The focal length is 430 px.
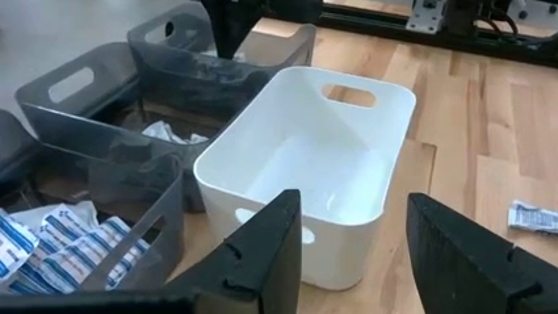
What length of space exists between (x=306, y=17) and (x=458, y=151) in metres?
0.220

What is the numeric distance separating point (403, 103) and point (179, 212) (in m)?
0.224

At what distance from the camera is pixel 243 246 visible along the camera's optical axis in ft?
0.250

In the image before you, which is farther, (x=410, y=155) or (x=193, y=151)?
(x=410, y=155)

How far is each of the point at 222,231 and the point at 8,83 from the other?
8.037 feet

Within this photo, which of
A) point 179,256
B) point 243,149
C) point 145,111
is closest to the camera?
point 179,256

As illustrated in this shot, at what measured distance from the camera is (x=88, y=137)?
36.0 centimetres

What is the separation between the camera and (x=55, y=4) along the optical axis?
3211 mm

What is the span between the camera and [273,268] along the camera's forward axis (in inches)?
2.78

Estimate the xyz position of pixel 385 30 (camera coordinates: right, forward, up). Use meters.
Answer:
(0.179, 0.693, 0.212)

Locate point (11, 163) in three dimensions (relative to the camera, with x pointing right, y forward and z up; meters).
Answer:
(-0.231, 0.391, -0.005)

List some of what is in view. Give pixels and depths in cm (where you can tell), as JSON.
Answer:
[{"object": "bins", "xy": [93, 111]}, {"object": "tray", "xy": [317, 151], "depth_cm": 44.9}]

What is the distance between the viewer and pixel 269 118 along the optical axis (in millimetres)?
416

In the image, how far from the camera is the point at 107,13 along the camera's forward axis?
10.144 ft

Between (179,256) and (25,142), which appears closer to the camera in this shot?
(179,256)

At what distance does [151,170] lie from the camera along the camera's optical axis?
350mm

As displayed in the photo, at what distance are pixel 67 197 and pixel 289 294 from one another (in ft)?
1.201

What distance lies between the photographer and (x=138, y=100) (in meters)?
0.511
